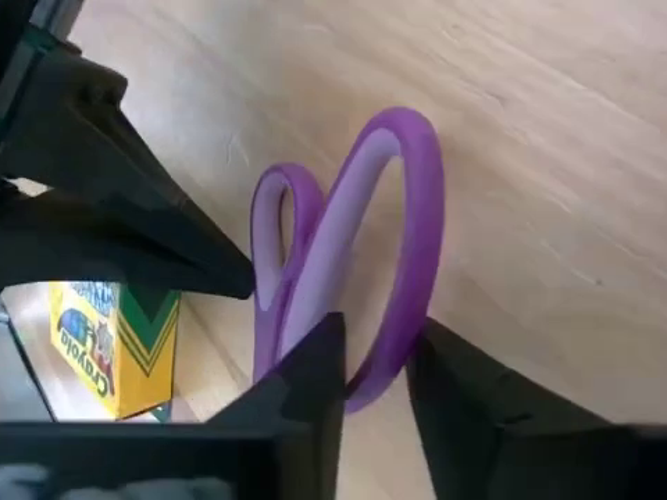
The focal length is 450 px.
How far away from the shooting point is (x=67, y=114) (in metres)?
0.104

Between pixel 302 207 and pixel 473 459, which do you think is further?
pixel 302 207

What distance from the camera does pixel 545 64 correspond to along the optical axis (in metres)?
0.092

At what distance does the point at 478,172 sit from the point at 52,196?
0.114 m

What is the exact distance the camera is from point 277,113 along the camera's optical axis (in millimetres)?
146

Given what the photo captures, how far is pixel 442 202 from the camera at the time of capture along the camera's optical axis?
8.3cm

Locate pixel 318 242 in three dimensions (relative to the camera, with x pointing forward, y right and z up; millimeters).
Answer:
(110, -4, 2)

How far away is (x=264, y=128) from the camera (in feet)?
0.495

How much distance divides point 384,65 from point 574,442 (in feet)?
0.327

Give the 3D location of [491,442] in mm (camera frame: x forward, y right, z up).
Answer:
(61, 21, -26)

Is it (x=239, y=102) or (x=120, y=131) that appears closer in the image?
(x=120, y=131)

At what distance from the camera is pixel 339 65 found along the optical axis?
12.6 cm

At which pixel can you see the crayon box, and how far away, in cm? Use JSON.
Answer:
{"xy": [116, 346], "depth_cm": 18.3}

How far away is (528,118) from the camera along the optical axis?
0.314 ft

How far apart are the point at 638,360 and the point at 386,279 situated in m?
0.060

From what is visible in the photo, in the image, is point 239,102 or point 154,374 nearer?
point 239,102

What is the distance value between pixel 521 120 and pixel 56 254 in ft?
0.386

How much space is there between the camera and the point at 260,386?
0.068m
